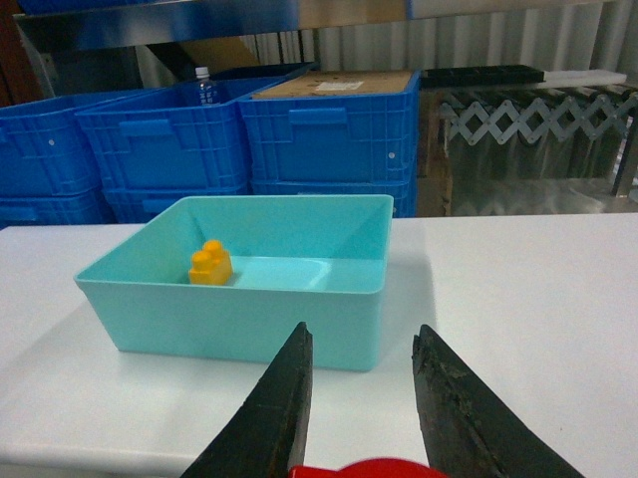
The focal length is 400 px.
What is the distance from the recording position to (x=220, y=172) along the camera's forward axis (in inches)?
29.67

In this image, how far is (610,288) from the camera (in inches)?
18.99

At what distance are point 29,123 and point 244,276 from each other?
1.740 feet

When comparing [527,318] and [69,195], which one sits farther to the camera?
[69,195]

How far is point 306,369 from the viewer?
8.9 centimetres

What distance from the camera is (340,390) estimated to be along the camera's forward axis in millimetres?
372

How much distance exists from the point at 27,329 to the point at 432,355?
1.913 ft

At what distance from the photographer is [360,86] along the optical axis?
0.77 meters

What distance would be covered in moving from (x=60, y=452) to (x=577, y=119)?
1.51 m

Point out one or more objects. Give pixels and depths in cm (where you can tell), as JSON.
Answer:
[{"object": "red block", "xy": [370, 470]}, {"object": "steel rail", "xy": [199, 21]}, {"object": "grey folding lattice barrier", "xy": [538, 119], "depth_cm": 131.2}]

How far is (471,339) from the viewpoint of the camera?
0.42 meters

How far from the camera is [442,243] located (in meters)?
0.61

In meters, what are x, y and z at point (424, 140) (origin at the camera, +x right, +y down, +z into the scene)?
(0.261, -0.281, 1.030)

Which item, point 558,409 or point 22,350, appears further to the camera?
point 22,350

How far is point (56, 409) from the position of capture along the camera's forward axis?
0.39 metres

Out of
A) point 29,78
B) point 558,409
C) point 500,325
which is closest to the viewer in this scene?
point 558,409

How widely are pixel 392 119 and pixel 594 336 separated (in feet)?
1.43

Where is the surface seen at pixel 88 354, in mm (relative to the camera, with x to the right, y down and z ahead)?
(-264, 118, 450)
